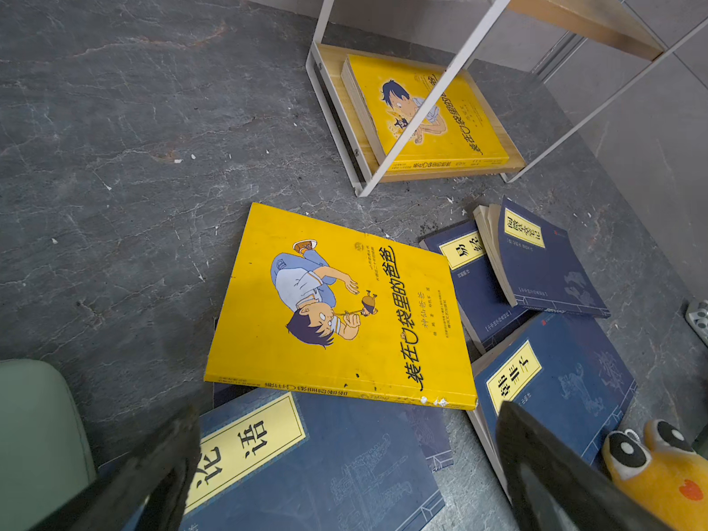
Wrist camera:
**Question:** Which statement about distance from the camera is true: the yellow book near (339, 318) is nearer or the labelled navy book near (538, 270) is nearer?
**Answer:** the yellow book is nearer

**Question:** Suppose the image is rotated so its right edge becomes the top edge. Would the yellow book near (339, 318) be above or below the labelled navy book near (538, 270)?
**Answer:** below

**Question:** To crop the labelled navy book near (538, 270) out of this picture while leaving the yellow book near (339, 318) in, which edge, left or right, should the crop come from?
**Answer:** right

